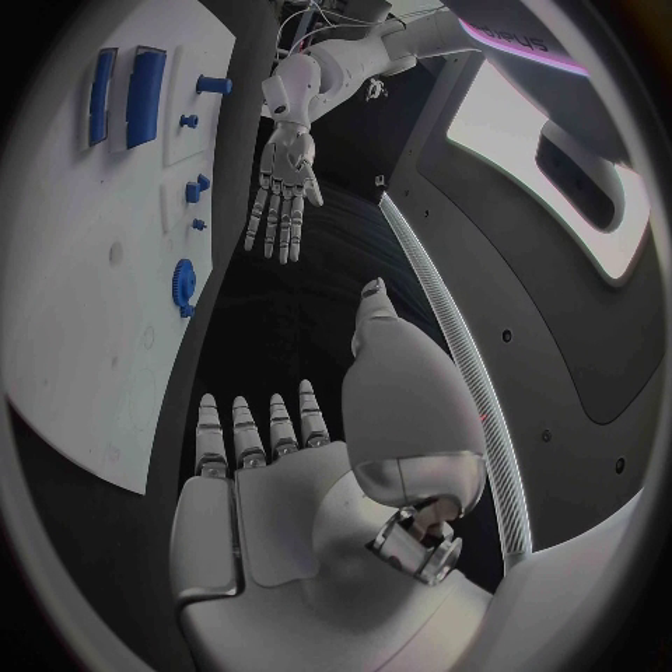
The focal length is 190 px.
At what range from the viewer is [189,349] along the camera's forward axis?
13.06 inches

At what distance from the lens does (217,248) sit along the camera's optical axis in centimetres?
42.7

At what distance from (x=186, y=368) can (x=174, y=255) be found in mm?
199

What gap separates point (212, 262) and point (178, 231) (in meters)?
0.21

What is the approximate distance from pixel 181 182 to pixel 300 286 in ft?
2.89

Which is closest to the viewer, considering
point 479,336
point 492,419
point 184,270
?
point 184,270

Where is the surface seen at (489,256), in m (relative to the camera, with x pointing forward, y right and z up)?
(1.148, 1.271, 0.502)

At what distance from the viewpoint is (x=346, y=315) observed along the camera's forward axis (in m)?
1.09

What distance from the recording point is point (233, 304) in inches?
31.00

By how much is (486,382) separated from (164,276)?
165.6cm

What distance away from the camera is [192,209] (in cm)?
23.2

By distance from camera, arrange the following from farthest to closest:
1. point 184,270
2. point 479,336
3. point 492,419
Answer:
point 479,336 → point 492,419 → point 184,270

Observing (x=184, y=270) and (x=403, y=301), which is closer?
(x=184, y=270)

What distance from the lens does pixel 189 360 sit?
335 millimetres

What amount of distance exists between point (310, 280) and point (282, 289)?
8.19 inches

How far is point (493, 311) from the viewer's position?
43.87 inches

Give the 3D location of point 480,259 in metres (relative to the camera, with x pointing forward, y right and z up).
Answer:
(1.237, 1.257, 0.505)

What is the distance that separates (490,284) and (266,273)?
1.59 m

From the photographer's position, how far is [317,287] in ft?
3.64

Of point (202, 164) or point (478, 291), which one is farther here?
point (478, 291)

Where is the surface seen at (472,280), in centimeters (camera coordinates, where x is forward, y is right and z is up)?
(128.5, 117.9, 36.2)

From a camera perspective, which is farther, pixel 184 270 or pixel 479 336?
pixel 479 336

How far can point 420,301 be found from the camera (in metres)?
1.67
